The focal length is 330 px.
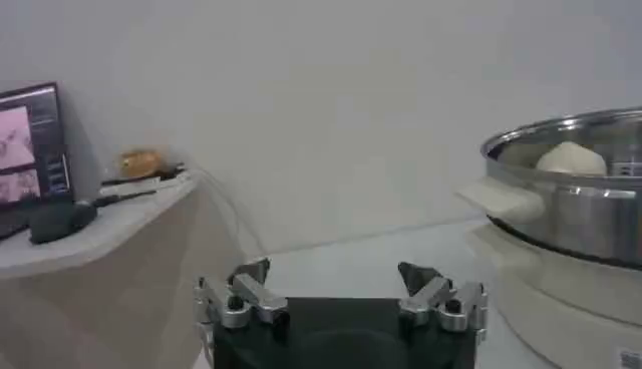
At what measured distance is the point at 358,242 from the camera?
717 mm

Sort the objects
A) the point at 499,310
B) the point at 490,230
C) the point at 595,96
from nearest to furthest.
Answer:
the point at 490,230 < the point at 499,310 < the point at 595,96

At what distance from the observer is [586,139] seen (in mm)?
447

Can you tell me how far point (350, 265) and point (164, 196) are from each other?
1.216 ft

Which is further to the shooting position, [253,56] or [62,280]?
[62,280]

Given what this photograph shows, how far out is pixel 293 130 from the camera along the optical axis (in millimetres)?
696

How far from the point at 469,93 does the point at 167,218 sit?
707 millimetres

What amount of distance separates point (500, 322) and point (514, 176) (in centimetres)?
21.8

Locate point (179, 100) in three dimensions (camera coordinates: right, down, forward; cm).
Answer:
(-30.6, -18.8, 70.6)

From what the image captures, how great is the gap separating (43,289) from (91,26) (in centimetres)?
65.1

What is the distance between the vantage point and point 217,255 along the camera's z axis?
77.4cm

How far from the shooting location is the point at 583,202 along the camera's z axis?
10.47 inches

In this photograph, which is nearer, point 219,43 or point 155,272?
point 219,43

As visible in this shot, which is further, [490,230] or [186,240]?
[186,240]

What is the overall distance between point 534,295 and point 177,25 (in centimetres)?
75.8

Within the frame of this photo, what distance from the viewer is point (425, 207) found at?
0.708 metres

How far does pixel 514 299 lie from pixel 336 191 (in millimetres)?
404

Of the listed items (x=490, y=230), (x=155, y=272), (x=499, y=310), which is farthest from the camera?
(x=155, y=272)

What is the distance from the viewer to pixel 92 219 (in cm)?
53.6

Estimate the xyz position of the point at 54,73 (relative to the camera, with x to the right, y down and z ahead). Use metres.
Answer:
(-0.587, -0.253, 0.721)

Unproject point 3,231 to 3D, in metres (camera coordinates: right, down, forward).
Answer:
(-0.546, 0.073, 0.565)

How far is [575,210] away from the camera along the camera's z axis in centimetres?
27.2

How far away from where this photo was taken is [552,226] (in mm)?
293
